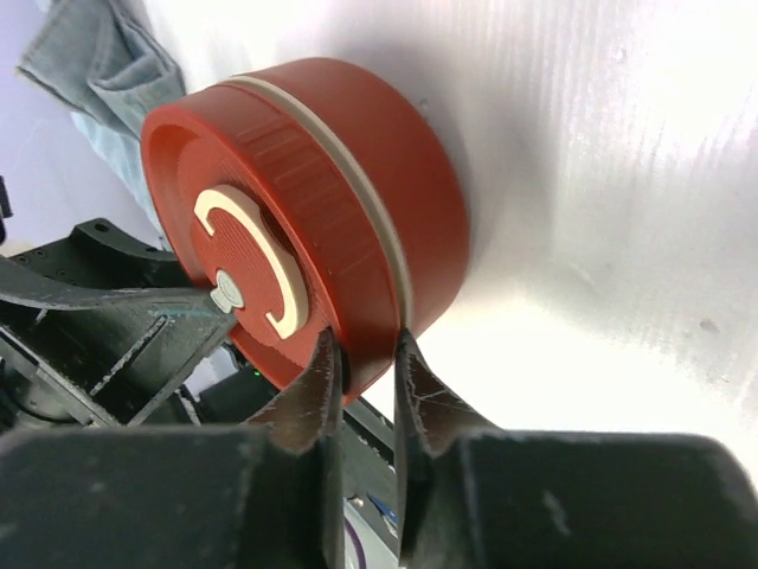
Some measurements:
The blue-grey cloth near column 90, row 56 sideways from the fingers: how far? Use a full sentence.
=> In the left-right direction, the blue-grey cloth near column 90, row 56 is displaced from the claw by 0.197 m to the left.
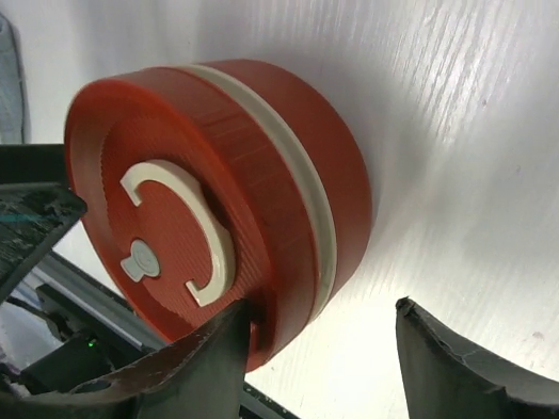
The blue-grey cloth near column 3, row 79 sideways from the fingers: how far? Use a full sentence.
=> In the left-right direction, the blue-grey cloth near column 3, row 79 is displaced from the claw by 0.204 m to the left.
